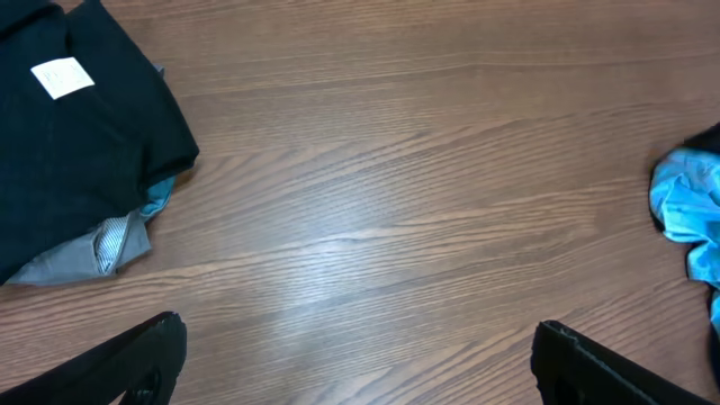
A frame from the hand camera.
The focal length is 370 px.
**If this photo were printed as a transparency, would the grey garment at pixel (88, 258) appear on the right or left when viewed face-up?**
left

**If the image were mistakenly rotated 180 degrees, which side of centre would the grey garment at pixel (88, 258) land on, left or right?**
right

